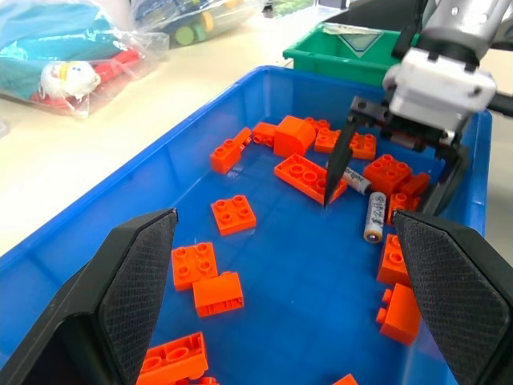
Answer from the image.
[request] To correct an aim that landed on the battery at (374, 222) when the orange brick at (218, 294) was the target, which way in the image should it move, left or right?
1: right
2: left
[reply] 2
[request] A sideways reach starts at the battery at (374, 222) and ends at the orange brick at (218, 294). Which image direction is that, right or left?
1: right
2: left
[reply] 2
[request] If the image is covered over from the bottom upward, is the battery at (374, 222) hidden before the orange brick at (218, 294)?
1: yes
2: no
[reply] 2
